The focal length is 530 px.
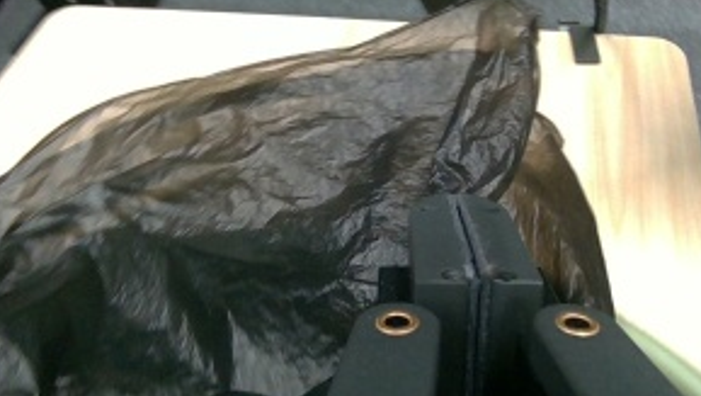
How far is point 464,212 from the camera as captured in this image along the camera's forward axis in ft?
0.367

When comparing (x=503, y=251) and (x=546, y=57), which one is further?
(x=546, y=57)

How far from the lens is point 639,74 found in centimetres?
40.5

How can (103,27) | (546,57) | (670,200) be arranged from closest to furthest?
(670,200) → (546,57) → (103,27)

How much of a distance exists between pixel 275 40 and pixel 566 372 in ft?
1.542

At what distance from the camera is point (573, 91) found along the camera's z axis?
15.96 inches

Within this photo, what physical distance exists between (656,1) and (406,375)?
1.647 m

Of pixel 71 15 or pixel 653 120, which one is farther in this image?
pixel 71 15

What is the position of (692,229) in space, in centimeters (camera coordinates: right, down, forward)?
(22.9, 2.1, 32.8)

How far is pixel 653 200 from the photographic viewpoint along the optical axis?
34.3 centimetres

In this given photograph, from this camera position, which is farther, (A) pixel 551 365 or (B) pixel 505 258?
(B) pixel 505 258

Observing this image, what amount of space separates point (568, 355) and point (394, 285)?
0.037 m

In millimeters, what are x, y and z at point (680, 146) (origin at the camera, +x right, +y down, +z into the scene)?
(243, -38, 363)

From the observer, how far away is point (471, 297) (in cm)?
7.8

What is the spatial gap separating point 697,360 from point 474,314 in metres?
0.288

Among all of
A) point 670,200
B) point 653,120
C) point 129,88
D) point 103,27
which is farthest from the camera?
point 103,27

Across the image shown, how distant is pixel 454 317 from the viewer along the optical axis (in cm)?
7.9

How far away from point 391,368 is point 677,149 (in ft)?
1.264

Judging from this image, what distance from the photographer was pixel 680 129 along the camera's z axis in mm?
371

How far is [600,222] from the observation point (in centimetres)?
34.1

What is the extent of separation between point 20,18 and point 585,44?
1.792m

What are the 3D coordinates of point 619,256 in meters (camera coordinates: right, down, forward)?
(0.176, 0.038, 0.327)

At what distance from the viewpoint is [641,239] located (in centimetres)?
33.0
